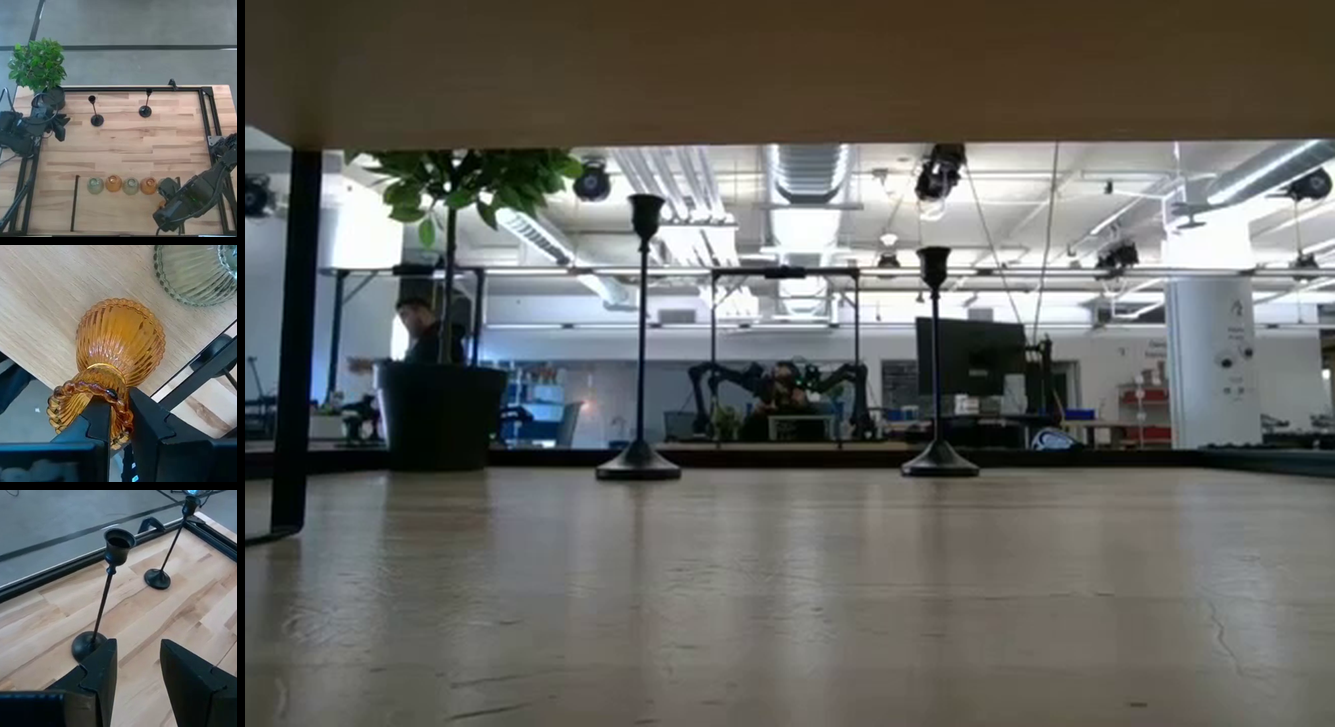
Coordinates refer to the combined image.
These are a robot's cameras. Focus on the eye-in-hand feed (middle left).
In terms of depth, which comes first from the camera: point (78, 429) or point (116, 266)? point (78, 429)
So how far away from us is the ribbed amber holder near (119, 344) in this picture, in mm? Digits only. 125
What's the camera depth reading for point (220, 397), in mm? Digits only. 348
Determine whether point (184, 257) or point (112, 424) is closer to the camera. point (112, 424)
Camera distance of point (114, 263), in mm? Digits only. 148
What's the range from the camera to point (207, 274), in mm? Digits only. 138
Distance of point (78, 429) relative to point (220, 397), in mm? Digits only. 332
